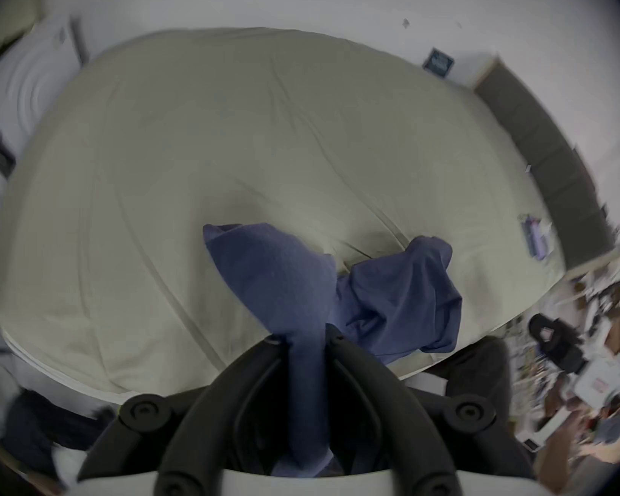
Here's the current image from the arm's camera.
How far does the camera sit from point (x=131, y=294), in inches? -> about 10 inches
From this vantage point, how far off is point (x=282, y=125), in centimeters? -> about 37 centimeters
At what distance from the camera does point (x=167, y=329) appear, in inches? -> about 10 inches
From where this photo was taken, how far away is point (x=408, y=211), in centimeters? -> about 35 centimeters
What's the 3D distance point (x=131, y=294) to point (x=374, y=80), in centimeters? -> about 77 centimeters
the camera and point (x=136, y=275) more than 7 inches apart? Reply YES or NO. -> YES
